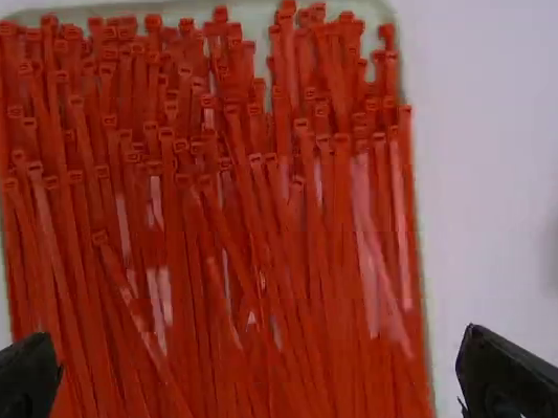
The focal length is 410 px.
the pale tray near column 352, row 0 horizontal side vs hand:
right
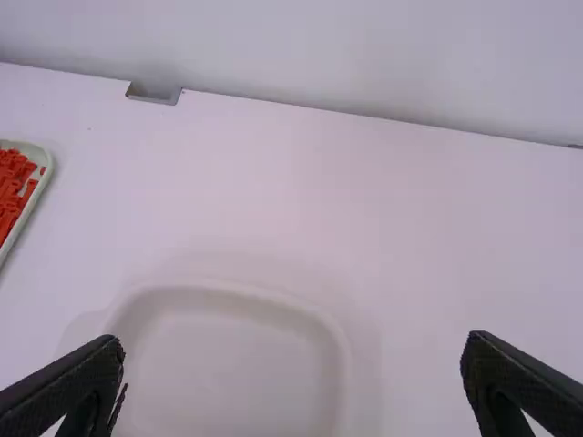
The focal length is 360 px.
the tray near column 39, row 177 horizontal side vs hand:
left
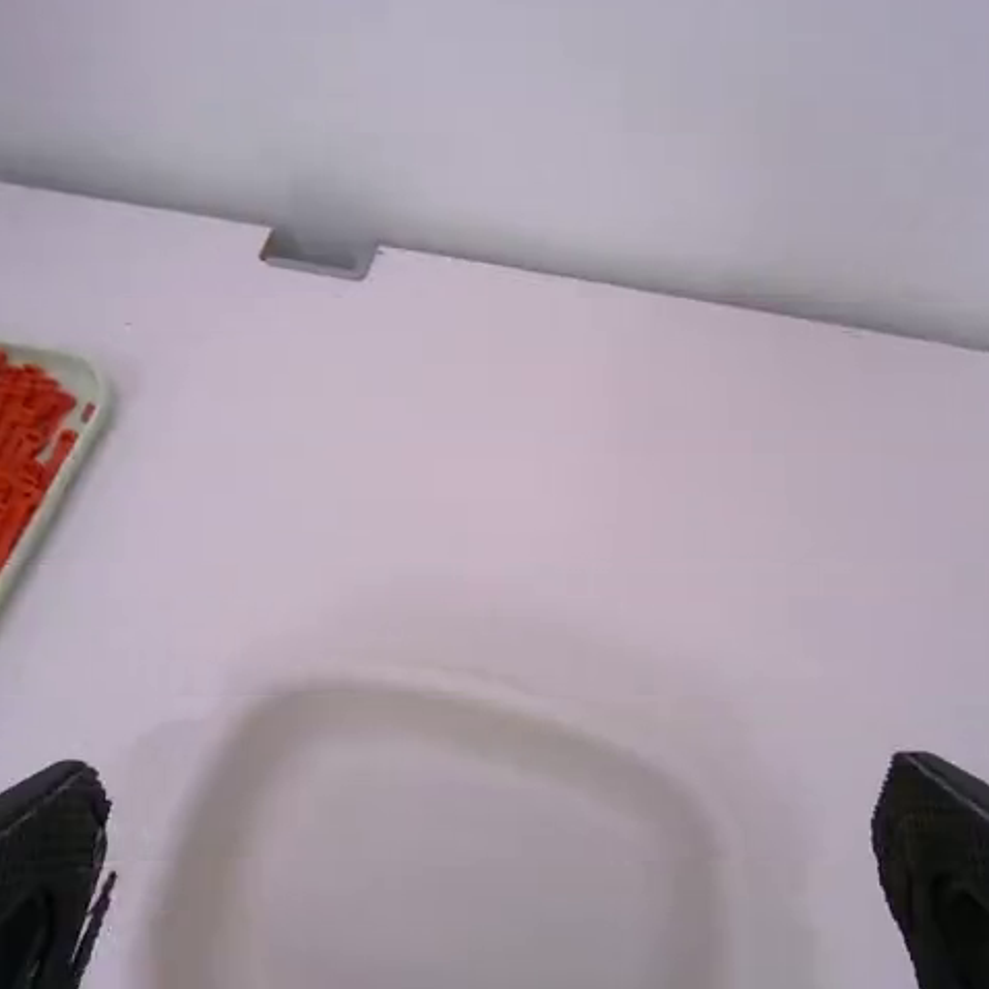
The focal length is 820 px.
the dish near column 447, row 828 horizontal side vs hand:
left
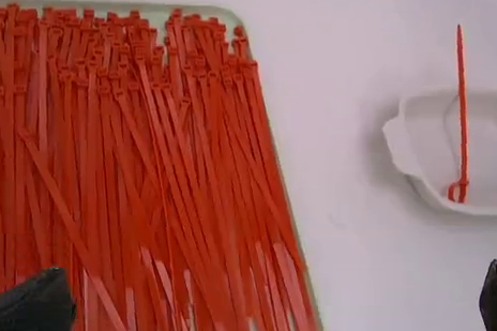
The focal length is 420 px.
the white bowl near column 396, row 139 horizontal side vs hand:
right
